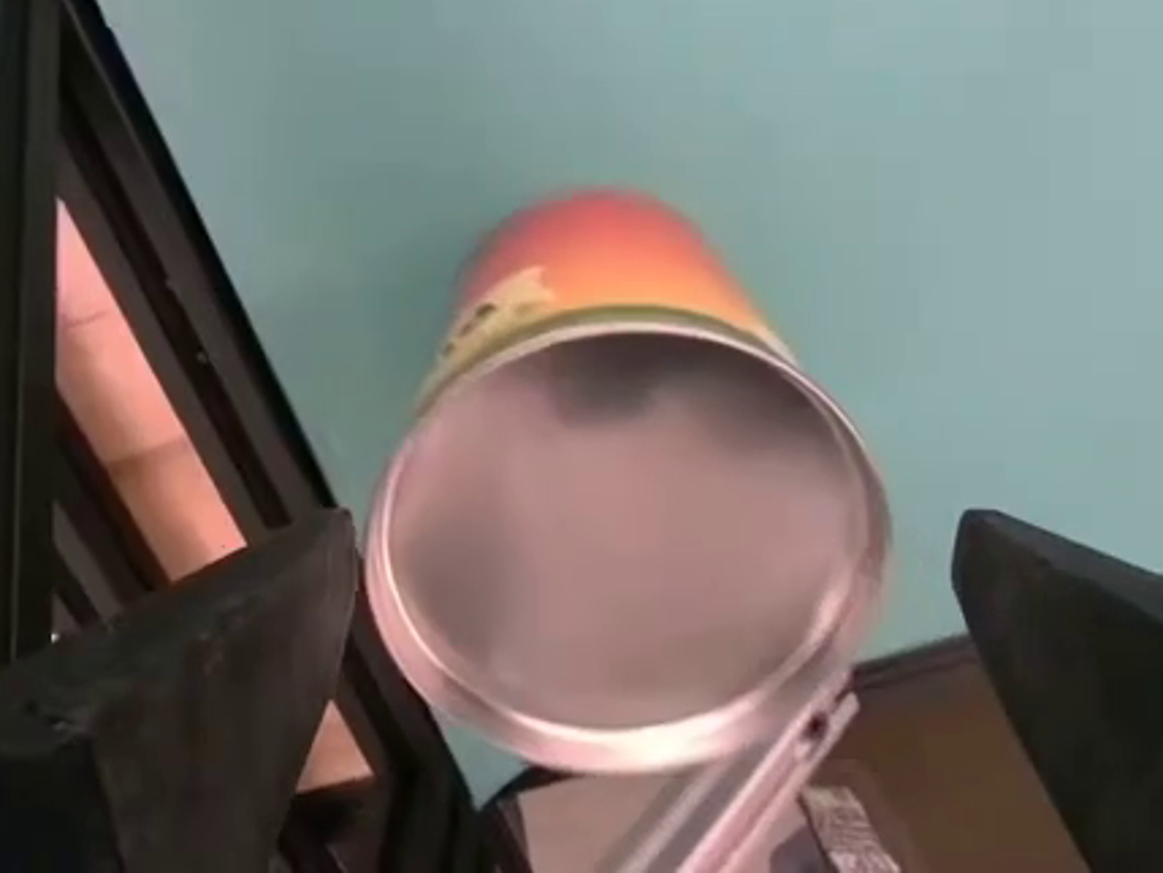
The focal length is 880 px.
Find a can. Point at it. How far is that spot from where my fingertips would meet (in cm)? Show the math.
Where the fingertips would meet: at (661, 547), depth ≈ 11.0 cm
Can: at (630, 524), depth ≈ 11.9 cm
Forward = object depth - fingertip depth = 11.9 - 11.0 = 0.9 cm
Right of the fingertips ≈ -0.3 cm
Down from the fingertips ≈ -0.1 cm
Distance = sqrt(forward^2 + right^2 + down^2) = sqrt(0.9^2 + (-0.3)^2 + (-0.1)^2) = 1.0 cm
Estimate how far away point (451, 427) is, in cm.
11.5
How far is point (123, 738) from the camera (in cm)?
6.1
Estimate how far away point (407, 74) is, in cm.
18.2
